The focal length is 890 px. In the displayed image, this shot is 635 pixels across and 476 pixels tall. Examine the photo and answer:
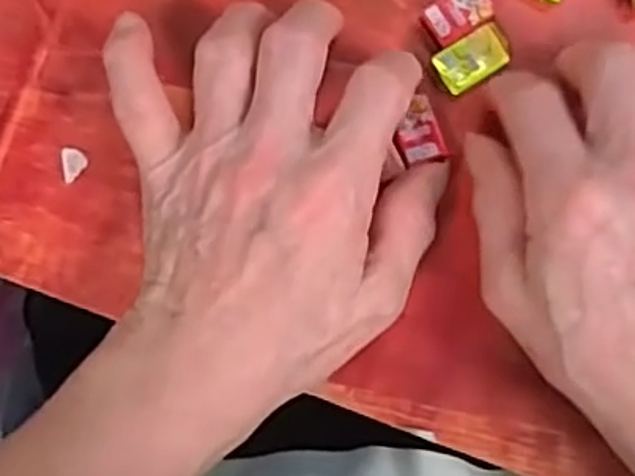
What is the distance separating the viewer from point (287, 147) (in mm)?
281

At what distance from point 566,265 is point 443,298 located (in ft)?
0.226

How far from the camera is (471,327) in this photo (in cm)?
32.2

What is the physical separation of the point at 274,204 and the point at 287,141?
0.021 m

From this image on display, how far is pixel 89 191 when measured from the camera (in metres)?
0.333

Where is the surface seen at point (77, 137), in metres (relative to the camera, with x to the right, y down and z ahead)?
(-0.085, -0.037, 0.334)

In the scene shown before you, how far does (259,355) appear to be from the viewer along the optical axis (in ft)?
0.915

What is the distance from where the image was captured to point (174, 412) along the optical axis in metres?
0.278

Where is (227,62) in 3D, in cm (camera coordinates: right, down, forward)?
(-2.8, -5.6, 28.7)

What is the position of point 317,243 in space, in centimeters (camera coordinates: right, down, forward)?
(0.0, 0.2, 27.6)

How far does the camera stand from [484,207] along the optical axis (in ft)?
0.969

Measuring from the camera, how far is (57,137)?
13.11 inches

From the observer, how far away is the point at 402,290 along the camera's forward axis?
292 millimetres

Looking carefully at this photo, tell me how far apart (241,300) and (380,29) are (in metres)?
0.120

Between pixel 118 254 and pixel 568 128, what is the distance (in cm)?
16.5

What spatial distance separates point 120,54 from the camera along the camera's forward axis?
0.295 meters
